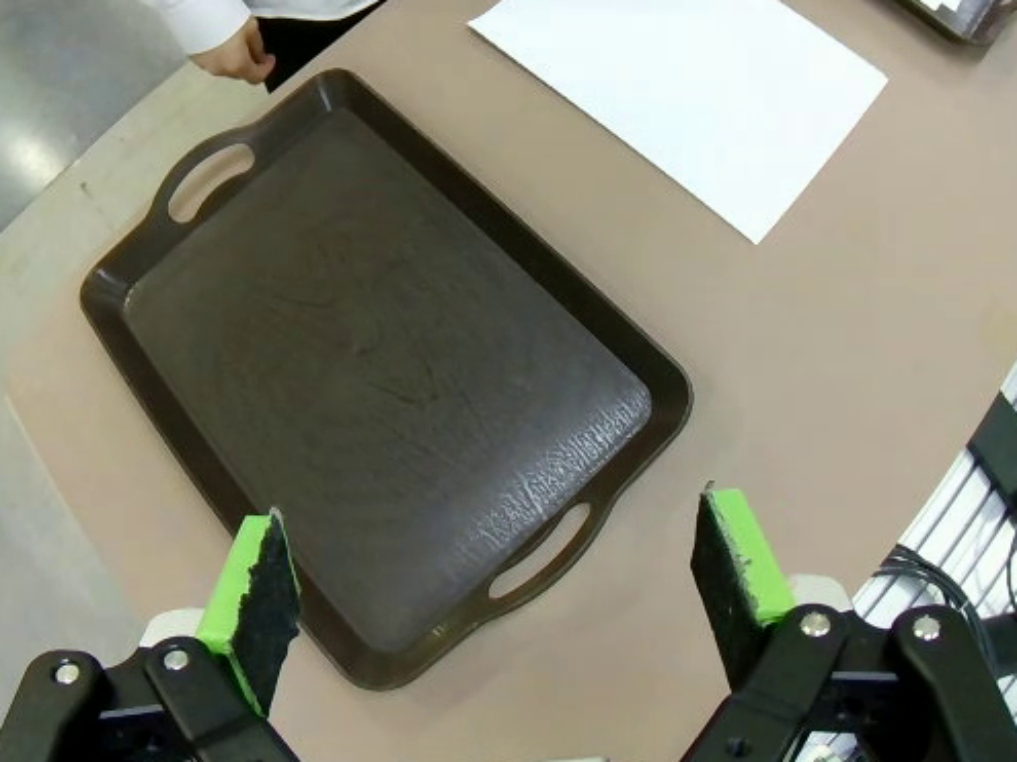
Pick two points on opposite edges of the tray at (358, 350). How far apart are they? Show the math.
Physical span ≈ 29.1 cm
Edge pixels: (226, 523), (513, 216)
Apparent span = √((513 − 226)² + (523 − 216)²) = 420 px
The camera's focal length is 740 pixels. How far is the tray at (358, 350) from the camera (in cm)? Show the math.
Distance from the camera = focal length × physical span / apparent span = 740 × 29.1 / 420 = 51.3 cm
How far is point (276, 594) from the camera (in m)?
0.12
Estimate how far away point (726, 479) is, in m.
0.46
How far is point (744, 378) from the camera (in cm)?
47.8
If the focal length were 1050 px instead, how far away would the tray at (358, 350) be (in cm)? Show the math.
Distance from the camera = focal length × physical span / apparent span = 1050 × 29.1 / 420 = 72.8 cm
